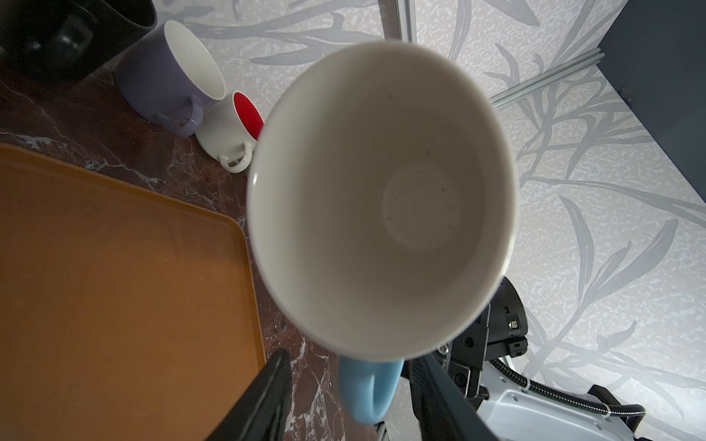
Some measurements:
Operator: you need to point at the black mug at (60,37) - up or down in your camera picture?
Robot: Up, in the camera frame.
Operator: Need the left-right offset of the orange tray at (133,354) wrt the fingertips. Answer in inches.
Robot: 7.3 inches to the left to line up with the orange tray at (133,354).
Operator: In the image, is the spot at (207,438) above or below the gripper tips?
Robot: In the image, the spot at (207,438) is below the gripper tips.
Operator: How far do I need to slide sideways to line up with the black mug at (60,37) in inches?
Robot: Approximately 8.3 inches to the left.
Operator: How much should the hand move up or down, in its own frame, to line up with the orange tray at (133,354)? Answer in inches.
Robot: For the arm to point straight at the orange tray at (133,354), its up/down shift in the tool frame is 4.1 inches down.
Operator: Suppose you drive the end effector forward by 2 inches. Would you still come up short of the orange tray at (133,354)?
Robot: Yes.
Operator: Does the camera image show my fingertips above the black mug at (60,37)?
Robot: No.
